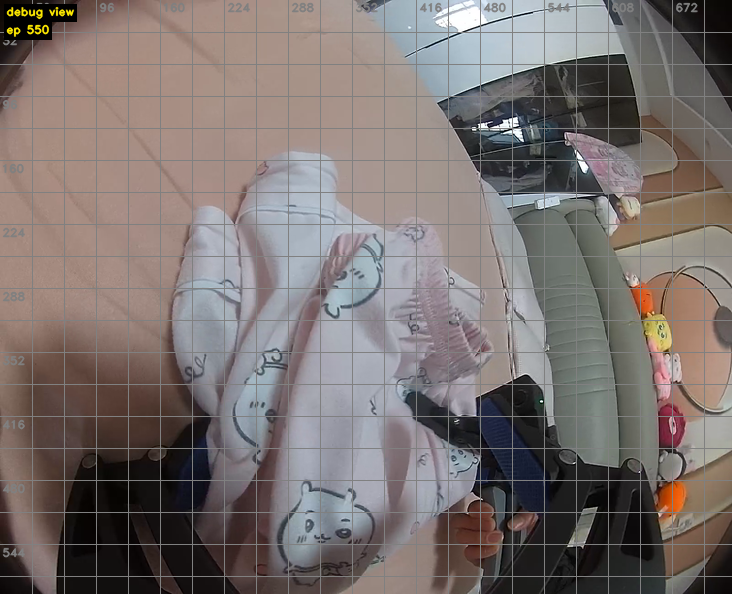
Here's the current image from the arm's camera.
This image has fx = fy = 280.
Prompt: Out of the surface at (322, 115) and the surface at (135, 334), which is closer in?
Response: the surface at (135, 334)

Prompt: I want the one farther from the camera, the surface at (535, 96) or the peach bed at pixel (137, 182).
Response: the surface at (535, 96)

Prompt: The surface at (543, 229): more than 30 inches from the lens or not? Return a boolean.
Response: true

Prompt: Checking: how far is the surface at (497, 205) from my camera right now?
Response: 36.0 inches

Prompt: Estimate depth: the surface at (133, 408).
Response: 3.0 inches

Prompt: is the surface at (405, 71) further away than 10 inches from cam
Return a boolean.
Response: true

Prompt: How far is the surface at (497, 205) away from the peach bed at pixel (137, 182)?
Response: 42.3 inches

